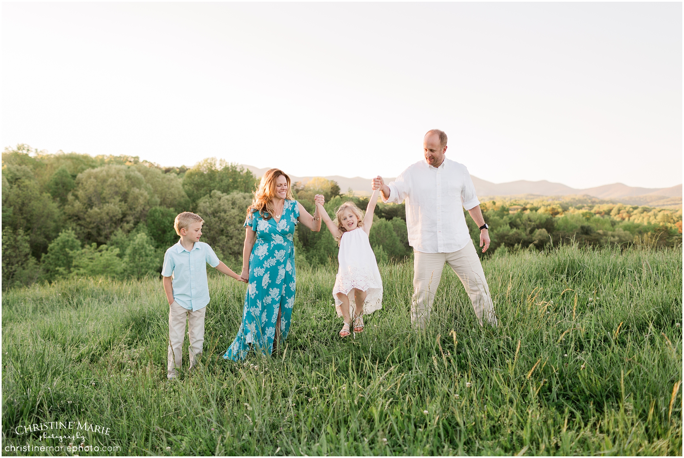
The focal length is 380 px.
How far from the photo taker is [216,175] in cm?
4206

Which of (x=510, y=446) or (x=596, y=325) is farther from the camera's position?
(x=596, y=325)

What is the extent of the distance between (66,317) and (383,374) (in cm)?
609

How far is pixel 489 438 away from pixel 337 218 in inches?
100

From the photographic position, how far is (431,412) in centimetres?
266

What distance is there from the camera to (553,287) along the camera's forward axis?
16.4 feet

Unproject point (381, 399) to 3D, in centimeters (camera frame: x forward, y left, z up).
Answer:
(266, -27, -119)

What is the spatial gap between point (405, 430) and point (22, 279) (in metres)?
35.8

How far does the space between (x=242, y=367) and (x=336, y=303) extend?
116 centimetres

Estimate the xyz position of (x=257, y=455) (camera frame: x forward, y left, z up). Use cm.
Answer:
(254, 56, -150)

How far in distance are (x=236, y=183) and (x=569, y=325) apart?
4137 cm

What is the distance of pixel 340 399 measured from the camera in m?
2.83

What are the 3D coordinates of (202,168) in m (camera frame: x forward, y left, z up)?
(42.59, 15.59, 6.71)

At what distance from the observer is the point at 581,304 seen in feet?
14.6

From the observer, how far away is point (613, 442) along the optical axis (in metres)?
2.41

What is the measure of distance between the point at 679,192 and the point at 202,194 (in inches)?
1600

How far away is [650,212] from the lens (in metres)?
24.8

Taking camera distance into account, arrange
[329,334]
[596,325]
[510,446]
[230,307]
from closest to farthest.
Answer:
1. [510,446]
2. [596,325]
3. [329,334]
4. [230,307]

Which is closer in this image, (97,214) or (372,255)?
(372,255)

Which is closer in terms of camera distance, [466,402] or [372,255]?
[466,402]

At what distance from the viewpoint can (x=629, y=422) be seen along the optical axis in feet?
7.68

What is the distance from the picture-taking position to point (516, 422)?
249 cm

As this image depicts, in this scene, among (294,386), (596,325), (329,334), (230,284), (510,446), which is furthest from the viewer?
(230,284)
